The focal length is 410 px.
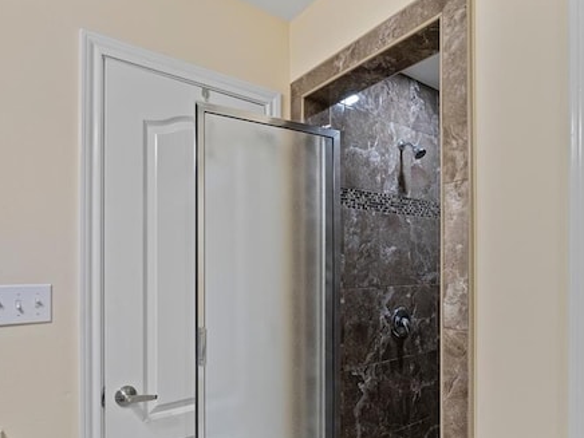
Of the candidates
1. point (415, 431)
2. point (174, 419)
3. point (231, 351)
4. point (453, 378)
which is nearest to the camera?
point (453, 378)

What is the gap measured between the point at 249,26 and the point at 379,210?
3.68 ft

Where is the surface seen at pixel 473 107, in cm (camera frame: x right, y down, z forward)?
(49, -30, 111)

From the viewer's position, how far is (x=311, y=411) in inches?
58.6

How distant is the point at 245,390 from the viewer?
136cm

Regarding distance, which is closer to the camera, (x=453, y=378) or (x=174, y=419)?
(x=453, y=378)

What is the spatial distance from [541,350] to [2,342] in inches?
59.6

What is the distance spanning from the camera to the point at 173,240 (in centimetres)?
160

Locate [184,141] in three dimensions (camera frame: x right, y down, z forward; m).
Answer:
(-0.42, -0.30, 1.66)

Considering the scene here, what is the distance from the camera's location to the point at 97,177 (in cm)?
146

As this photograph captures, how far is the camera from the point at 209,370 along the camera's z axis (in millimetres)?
1285

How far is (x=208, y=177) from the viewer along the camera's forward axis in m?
1.29

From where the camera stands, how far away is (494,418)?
1.00 metres

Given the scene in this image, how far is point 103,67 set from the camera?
1513mm

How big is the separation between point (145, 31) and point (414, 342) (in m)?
2.07

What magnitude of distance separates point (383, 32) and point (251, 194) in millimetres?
720

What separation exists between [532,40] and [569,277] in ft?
1.90

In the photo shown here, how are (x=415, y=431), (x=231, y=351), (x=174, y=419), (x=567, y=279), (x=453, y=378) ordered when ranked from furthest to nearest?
(x=415, y=431) > (x=174, y=419) > (x=231, y=351) > (x=453, y=378) > (x=567, y=279)

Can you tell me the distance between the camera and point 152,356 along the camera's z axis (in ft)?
5.04

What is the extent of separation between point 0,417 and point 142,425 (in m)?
0.44

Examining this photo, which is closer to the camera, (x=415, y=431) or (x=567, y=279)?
(x=567, y=279)

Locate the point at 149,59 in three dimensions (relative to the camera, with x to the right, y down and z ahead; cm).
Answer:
(-53, -59, 160)

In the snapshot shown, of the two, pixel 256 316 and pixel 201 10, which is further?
pixel 201 10
